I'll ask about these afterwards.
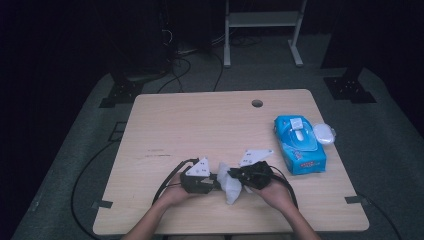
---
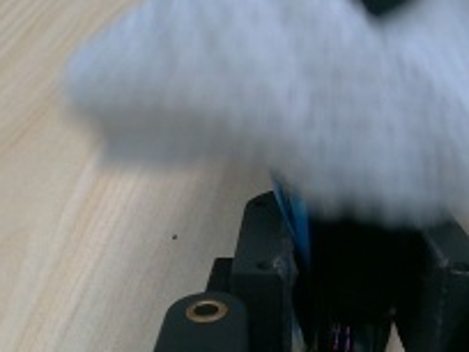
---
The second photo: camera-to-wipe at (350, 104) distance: 7.3 centimetres
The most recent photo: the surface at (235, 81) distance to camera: 7.2 centimetres
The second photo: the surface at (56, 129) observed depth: 18.4 centimetres
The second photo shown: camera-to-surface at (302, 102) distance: 7.2 centimetres
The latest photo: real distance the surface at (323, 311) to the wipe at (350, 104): 3.6 centimetres
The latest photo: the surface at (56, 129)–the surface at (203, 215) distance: 6.7 centimetres
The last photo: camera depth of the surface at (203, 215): 15.3 centimetres
